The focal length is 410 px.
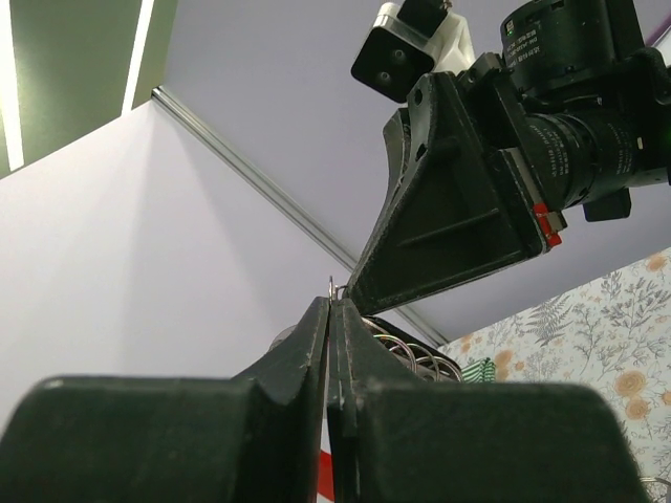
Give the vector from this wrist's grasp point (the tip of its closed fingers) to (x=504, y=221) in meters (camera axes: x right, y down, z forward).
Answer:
(0.076, -0.034, 0.026)

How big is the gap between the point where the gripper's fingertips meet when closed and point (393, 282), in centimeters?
3.3

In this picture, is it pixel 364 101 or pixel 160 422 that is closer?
pixel 160 422

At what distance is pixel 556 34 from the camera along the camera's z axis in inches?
8.68

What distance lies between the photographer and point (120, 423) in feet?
0.101

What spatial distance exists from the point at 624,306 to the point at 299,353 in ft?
2.321

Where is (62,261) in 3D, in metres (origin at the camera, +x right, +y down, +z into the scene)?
(-0.479, 0.007, 0.700)

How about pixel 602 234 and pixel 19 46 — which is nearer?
pixel 602 234

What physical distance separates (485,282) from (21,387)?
2.846 ft

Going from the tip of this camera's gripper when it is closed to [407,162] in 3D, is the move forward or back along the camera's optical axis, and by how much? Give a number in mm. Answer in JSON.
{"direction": "forward", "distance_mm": 54}

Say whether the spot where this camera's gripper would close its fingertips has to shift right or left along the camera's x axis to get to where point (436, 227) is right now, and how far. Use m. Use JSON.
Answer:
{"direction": "right", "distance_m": 0.047}

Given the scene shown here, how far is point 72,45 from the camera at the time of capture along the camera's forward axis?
8.099ft

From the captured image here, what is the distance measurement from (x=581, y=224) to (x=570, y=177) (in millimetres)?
627

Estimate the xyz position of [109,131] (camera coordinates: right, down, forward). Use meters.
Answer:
(-0.492, -0.271, 0.869)

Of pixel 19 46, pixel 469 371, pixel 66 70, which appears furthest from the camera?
pixel 66 70

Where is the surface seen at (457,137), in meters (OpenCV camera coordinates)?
(0.055, -0.055, 0.186)

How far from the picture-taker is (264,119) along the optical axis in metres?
0.899

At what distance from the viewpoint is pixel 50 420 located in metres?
0.031

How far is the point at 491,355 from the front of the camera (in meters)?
0.824

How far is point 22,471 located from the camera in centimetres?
2.9

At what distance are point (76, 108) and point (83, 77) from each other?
0.238m

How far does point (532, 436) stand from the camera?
3.1cm

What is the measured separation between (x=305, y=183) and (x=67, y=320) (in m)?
0.550

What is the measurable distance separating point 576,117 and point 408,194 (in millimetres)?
117

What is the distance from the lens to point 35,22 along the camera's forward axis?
7.329ft

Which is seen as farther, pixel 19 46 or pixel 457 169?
pixel 19 46

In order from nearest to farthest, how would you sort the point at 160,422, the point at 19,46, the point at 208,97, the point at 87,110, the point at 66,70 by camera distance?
1. the point at 160,422
2. the point at 208,97
3. the point at 19,46
4. the point at 66,70
5. the point at 87,110
